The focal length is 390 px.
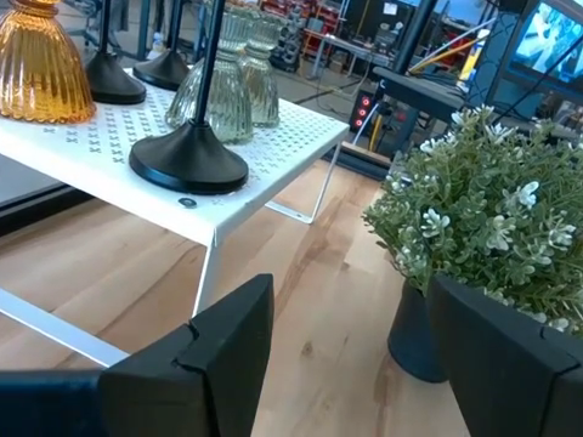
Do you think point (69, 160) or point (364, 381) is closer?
point (69, 160)

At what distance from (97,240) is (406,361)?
0.303m

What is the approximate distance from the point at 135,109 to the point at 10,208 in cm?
16.4

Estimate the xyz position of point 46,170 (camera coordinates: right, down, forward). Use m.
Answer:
(-0.135, -0.026, 0.225)

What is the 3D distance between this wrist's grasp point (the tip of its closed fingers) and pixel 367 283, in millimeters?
331

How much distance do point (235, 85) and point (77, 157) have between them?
0.446 ft

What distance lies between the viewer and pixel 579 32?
2.509 ft

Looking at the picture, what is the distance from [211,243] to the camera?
203 mm

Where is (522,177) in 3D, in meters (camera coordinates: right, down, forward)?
(0.150, -0.026, 0.245)

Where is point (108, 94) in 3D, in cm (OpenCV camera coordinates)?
(-14.0, -9.6, 31.1)

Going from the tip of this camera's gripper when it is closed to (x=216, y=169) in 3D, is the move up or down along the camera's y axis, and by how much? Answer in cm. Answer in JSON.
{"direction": "up", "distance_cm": 4.8}

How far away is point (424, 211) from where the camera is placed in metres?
0.255

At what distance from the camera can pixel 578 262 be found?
9.24 inches

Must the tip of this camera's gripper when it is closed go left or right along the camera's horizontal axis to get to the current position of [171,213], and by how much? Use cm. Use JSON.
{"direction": "left", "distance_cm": 7.8}

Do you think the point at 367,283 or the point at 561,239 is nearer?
the point at 561,239

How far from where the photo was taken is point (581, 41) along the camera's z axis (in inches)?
30.69

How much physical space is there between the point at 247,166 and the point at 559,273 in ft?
0.685

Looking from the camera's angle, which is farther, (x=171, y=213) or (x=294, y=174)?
(x=294, y=174)

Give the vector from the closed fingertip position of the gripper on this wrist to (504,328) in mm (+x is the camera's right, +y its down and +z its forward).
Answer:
(22, 1, -39)

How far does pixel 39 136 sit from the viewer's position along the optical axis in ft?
0.778

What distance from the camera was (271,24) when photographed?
340 millimetres

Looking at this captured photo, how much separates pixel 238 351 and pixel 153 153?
182 millimetres

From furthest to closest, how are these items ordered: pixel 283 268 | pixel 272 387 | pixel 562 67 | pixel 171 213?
pixel 562 67 → pixel 283 268 → pixel 272 387 → pixel 171 213

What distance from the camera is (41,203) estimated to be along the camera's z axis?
1.303 feet

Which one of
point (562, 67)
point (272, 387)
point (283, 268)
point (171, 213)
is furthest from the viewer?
point (562, 67)

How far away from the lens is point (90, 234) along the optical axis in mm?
389

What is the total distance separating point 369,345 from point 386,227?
0.402ft
